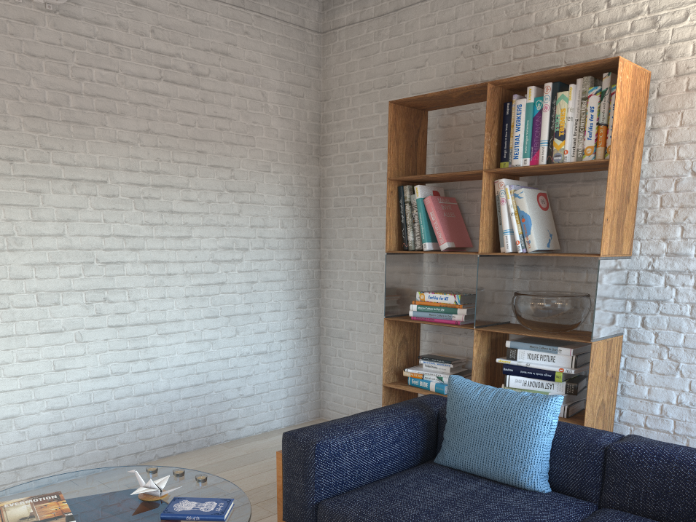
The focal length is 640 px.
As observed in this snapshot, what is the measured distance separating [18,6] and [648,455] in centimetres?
356

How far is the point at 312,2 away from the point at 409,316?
233 centimetres

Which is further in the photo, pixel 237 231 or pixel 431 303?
pixel 237 231

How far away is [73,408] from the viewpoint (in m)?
3.55

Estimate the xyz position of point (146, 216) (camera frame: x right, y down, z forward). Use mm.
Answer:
(-1205, -257, 3900)

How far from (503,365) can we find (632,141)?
1.23m

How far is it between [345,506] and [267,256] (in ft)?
8.24

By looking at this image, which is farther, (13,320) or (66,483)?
(13,320)

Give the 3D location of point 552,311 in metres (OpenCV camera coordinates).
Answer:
(1.03, 0.25, 3.22)

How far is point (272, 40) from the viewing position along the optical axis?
457 cm

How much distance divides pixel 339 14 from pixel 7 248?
2731 mm

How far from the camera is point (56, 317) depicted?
350 cm

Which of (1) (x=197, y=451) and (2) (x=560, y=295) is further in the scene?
(1) (x=197, y=451)

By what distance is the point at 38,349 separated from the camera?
3.43m

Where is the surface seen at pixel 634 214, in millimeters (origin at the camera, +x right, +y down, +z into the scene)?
(1409, -219, 3252)

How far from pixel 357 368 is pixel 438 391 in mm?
1080

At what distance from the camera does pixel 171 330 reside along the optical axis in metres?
4.01

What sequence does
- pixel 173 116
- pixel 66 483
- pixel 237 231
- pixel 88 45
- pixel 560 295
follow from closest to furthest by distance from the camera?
1. pixel 66 483
2. pixel 560 295
3. pixel 88 45
4. pixel 173 116
5. pixel 237 231

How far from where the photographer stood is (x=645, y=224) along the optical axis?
3.28m

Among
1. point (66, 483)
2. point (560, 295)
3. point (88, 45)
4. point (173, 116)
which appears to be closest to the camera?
point (66, 483)

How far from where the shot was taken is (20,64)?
3427mm

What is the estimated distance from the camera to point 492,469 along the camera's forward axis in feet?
8.22

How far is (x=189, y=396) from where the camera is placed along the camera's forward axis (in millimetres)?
4100
